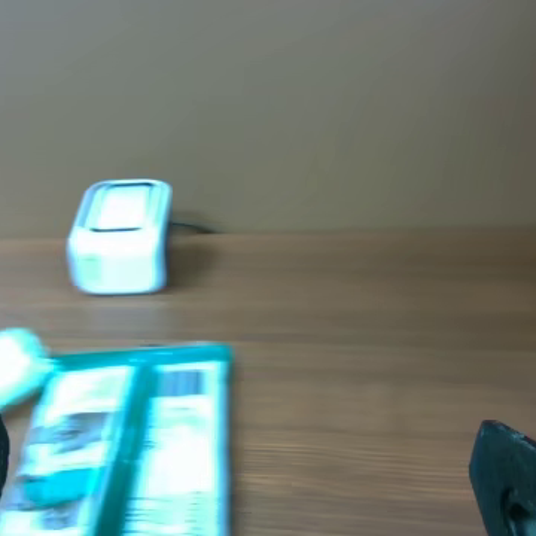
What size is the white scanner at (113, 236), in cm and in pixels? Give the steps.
Physical size ≈ 10.1 cm
Endpoints: (69, 236), (166, 236)
Size in pixels = 166 − 69 = 97 px
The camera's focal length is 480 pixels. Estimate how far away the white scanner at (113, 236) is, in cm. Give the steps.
Depth = focal length × physical size / size in pixels = 480 × 10.1 / 97 = 50.0 cm
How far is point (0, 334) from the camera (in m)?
0.393
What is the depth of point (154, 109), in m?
0.573
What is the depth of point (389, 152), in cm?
57.2
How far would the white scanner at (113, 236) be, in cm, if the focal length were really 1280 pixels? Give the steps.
Depth = focal length × physical size / size in pixels = 1280 × 10.1 / 97 = 133.3 cm
